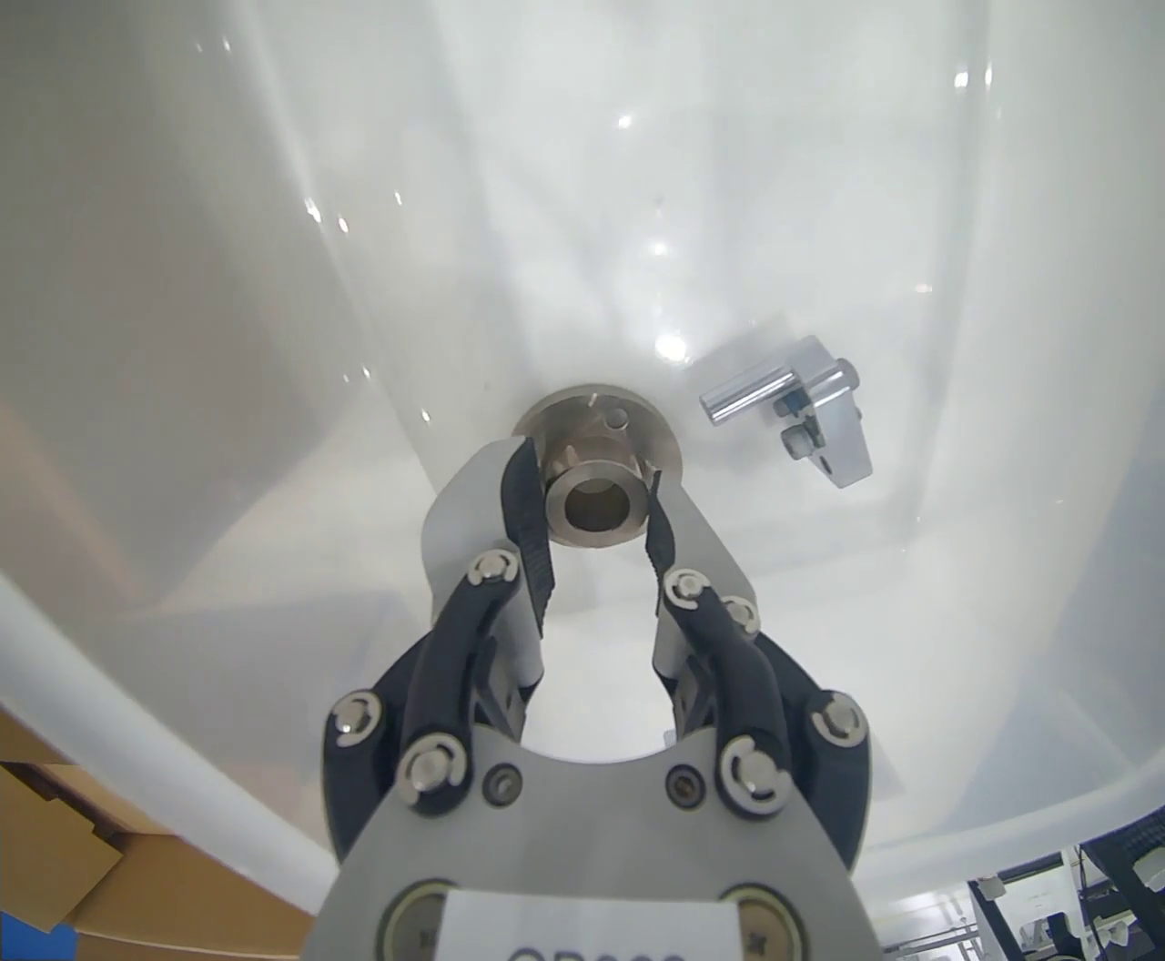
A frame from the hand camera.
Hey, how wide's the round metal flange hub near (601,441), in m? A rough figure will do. 0.04 meters
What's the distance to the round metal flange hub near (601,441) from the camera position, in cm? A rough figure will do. 13 centimeters
